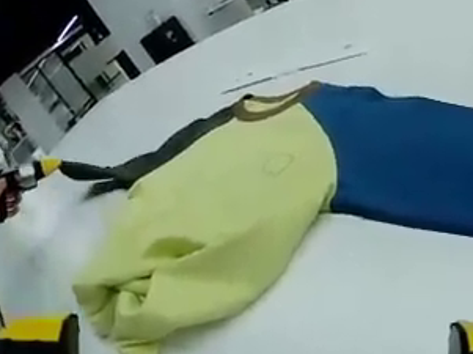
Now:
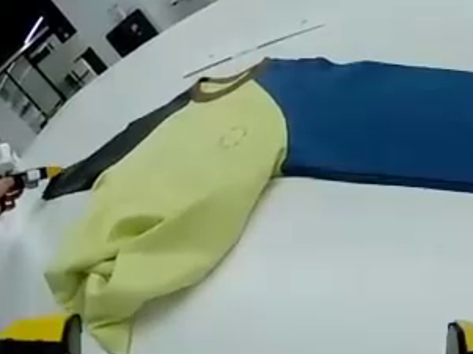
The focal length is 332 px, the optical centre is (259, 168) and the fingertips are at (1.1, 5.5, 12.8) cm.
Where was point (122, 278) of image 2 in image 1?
[157, 301]
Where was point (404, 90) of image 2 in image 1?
[452, 130]
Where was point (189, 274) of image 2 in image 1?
[227, 305]
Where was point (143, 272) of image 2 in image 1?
[179, 298]
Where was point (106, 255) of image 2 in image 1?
[139, 274]
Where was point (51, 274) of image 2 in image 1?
[79, 287]
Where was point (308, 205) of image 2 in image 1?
[354, 245]
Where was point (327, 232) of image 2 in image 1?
[373, 274]
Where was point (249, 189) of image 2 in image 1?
[295, 223]
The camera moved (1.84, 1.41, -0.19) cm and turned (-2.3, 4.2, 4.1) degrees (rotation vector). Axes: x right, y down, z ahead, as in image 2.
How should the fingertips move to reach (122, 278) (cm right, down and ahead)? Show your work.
Match in image 1: (157, 301)
Lens distortion: too large to triangulate
Estimated depth ~ 23.6 cm
Right of the camera ~ -10.8 cm
Down from the camera ~ 8.7 cm
Offset = (right, down, depth) - fingertips = (-10.8, 8.7, 23.6) - (1.1, 5.5, 12.8) = (-11.9, 3.2, 10.8) cm
Between the fingers? no
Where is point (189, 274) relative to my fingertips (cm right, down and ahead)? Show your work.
Match in image 1: (227, 305)
Lens distortion: too large to triangulate
Estimated depth ~ 23.0 cm
Right of the camera ~ -5.2 cm
Down from the camera ~ 7.8 cm
Offset = (right, down, depth) - fingertips = (-5.2, 7.8, 23.0) - (1.1, 5.5, 12.8) = (-6.3, 2.3, 10.2) cm
Between the fingers? no
